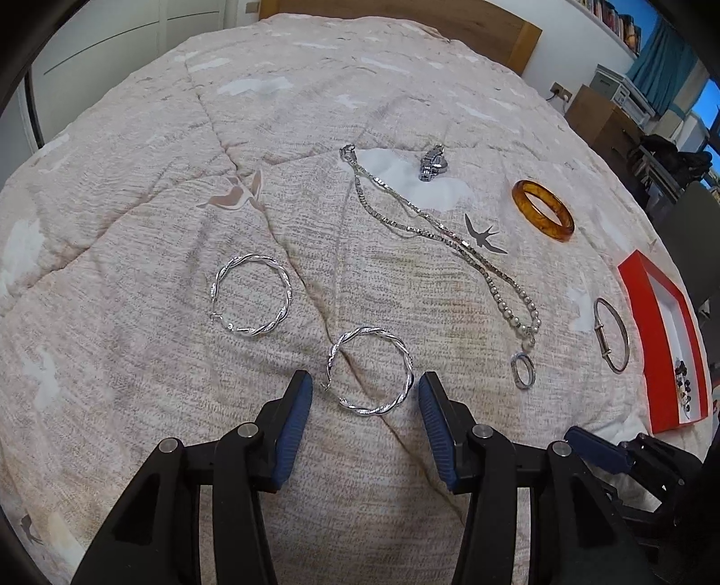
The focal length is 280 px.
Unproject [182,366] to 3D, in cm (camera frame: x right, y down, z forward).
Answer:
(-7.9, 2.6, 9.8)

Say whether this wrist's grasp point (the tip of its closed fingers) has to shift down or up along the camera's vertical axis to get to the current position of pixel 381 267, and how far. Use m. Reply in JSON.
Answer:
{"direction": "up", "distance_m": 0.055}

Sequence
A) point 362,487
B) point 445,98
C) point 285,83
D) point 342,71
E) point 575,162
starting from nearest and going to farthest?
point 362,487 < point 285,83 < point 342,71 < point 445,98 < point 575,162

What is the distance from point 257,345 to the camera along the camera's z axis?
111 millimetres

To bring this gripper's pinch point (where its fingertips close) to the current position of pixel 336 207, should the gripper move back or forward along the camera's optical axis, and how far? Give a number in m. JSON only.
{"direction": "forward", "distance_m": 0.021}

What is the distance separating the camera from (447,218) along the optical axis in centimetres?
17.1

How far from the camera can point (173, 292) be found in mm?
108

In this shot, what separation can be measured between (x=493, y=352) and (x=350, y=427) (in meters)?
0.080

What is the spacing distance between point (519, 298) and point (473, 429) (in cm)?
11.0

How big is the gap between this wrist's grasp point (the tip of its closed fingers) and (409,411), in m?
0.028

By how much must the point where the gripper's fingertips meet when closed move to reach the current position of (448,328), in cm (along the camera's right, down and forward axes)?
(4.1, -2.4, 0.1)

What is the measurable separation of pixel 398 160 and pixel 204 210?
0.486ft

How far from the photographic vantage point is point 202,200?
5.07 inches

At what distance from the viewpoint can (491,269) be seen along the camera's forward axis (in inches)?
6.28

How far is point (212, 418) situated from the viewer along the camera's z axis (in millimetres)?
94

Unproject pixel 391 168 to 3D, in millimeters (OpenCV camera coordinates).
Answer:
(19, -102, 187)

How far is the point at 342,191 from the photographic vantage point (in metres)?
0.159

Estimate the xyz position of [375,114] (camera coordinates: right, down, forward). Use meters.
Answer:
(0.011, -0.198, 0.236)

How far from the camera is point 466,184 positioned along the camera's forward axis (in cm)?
20.2

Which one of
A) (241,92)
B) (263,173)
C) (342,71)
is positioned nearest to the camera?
(263,173)

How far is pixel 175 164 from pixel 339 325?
0.164 meters

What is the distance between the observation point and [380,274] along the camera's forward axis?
0.137 m

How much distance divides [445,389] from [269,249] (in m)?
0.107

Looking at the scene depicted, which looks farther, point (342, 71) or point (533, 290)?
point (342, 71)

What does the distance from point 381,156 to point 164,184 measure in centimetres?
15.9

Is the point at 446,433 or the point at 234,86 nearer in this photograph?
the point at 446,433

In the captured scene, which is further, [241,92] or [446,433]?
[241,92]
